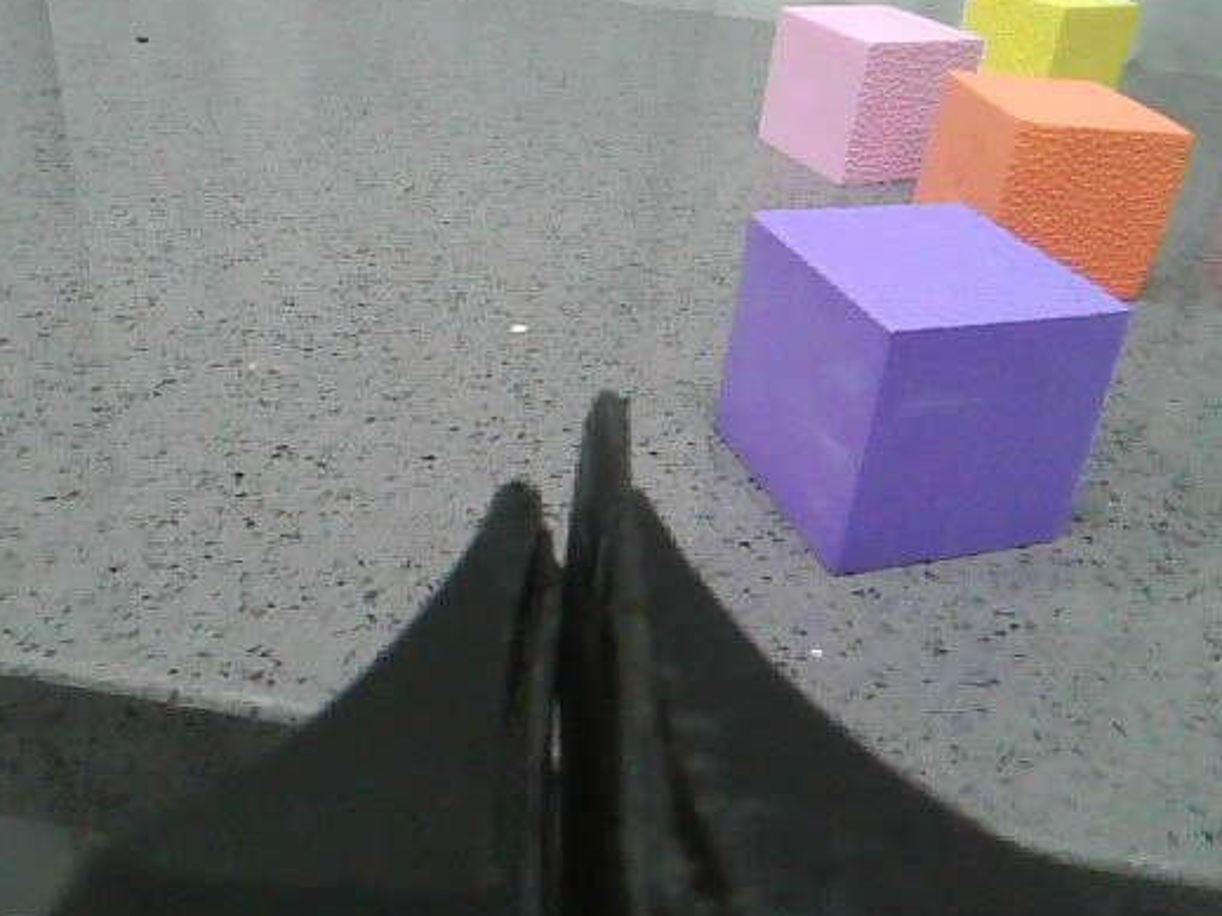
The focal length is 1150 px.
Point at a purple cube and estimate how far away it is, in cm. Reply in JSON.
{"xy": [919, 373], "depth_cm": 22.8}
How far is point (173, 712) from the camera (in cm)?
20.0
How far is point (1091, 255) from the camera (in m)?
0.388
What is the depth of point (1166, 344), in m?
0.369
